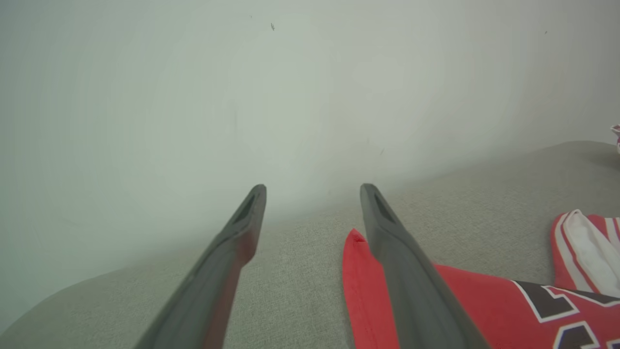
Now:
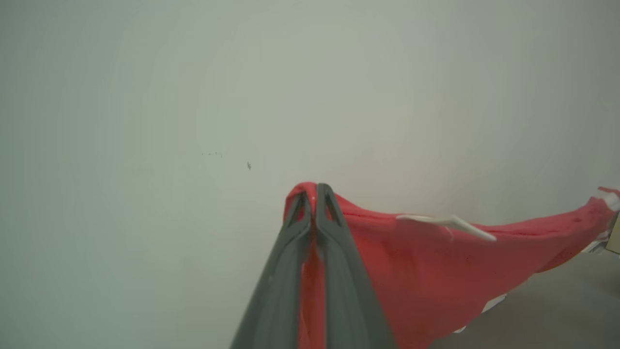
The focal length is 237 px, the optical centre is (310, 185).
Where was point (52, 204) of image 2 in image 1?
[146, 52]
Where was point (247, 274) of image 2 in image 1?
[283, 119]
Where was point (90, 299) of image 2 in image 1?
[178, 128]
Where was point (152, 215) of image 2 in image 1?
[212, 63]
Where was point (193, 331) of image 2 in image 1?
[247, 160]
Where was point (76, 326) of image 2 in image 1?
[171, 147]
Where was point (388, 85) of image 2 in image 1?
out of view
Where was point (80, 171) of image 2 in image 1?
[160, 26]
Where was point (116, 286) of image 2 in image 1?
[193, 119]
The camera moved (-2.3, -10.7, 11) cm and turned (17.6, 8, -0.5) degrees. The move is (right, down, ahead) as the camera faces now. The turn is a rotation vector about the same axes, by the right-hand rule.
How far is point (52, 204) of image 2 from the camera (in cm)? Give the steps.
Match in image 1: (146, 52)
Lens distortion: too large to triangulate
Depth ≈ 21.6 cm
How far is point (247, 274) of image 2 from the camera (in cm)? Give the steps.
Match in image 1: (283, 119)
Lens distortion: small
Without the rotation = (283, 119) rotated by (-17.6, -8, 0.5) degrees = (250, 192)
Parallax in y = 192 - 274 = -82 px
Pixels from centre = 192 - 185 = 7 px
Depth = (focal length · move down - pixels from centre · move ahead) / parallax = (237 · (-10.7) - 7 · 11) / (-82) = (-2535.9 - 77) / (-82) = -2612.9 / (-82) = 31.9 cm
